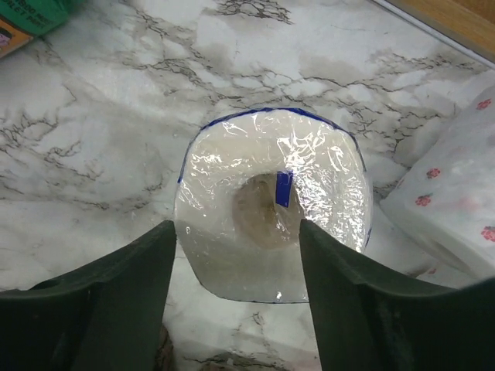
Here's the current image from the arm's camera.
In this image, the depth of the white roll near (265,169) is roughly 15.0 cm.
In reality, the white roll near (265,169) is 10.0 cm wide.
